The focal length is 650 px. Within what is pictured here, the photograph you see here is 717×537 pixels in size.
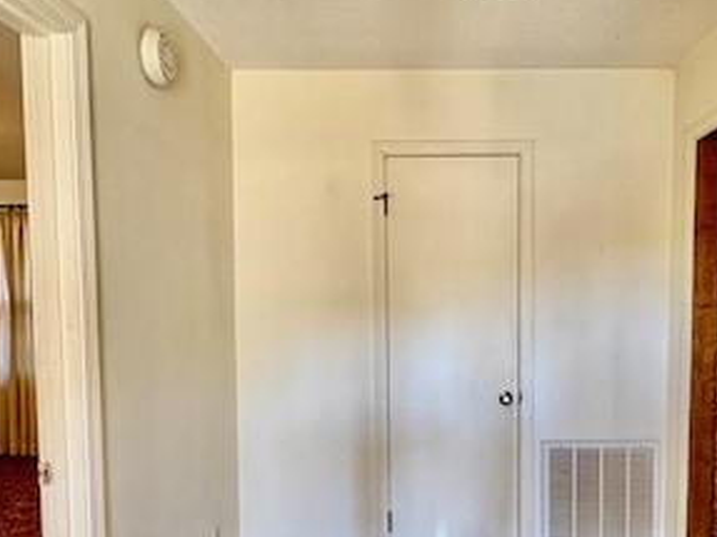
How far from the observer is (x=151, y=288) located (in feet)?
7.02

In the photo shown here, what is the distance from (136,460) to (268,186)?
1.42 metres

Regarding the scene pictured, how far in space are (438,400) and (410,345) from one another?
282 mm

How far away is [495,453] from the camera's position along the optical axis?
2839mm

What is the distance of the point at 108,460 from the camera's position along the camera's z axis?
1.80m

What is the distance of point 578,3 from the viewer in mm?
2218

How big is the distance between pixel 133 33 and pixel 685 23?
1.88m

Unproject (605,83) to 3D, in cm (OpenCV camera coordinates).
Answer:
(111, -80, 283)

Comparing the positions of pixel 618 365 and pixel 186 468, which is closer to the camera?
pixel 186 468

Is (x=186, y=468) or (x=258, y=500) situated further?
(x=258, y=500)

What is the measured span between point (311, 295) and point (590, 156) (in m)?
1.39

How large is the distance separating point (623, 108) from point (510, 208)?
66 centimetres

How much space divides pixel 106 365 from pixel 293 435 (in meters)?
1.28

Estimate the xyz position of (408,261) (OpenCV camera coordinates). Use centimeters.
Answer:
(25, -2, 293)

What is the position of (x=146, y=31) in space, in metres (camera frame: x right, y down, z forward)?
(-0.62, -0.70, 2.16)

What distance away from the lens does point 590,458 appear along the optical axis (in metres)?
2.76

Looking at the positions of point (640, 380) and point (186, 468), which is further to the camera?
point (640, 380)

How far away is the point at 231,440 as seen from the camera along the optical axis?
286cm

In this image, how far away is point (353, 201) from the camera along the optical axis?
9.67 ft

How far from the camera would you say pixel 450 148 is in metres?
2.91

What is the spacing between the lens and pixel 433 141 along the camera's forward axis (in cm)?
291
